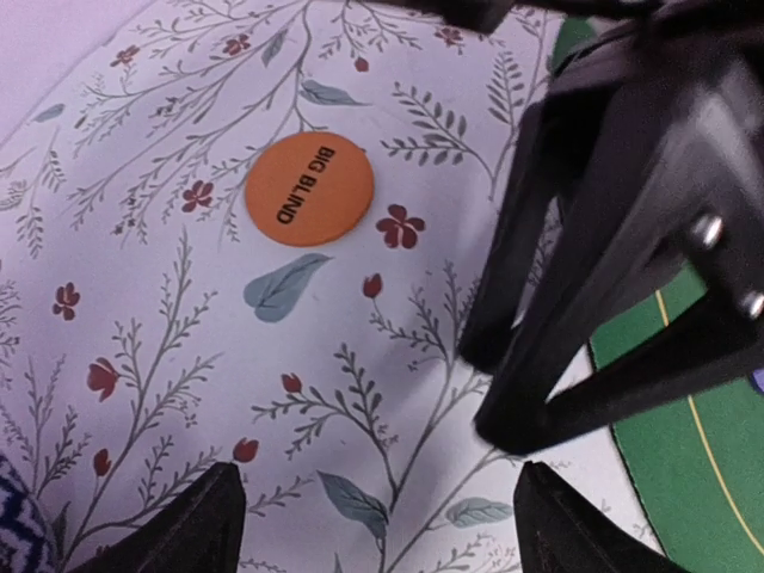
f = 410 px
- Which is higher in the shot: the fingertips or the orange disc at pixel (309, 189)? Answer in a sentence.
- In the shot, the orange disc at pixel (309, 189) appears higher than the fingertips.
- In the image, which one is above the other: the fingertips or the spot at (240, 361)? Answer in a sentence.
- The spot at (240, 361) appears above the fingertips in the image.
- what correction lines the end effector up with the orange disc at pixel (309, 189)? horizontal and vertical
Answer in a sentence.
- The move is 2.6 centimetres left and 5.5 centimetres up.
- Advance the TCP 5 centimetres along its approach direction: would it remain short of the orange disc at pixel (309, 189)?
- Yep.
